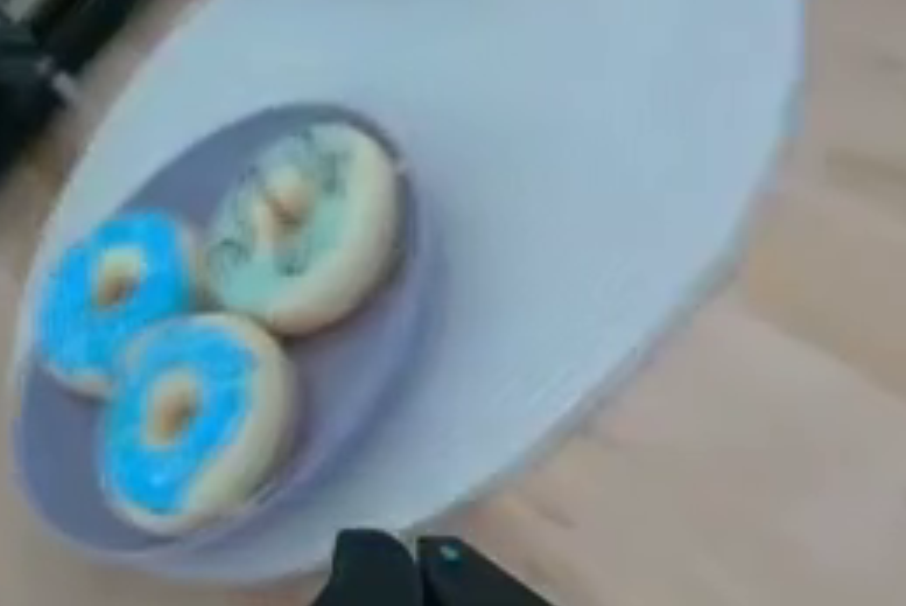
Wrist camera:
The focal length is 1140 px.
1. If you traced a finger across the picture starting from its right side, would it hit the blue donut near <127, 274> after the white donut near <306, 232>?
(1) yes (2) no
1
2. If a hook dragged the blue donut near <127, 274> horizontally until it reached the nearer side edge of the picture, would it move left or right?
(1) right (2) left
2
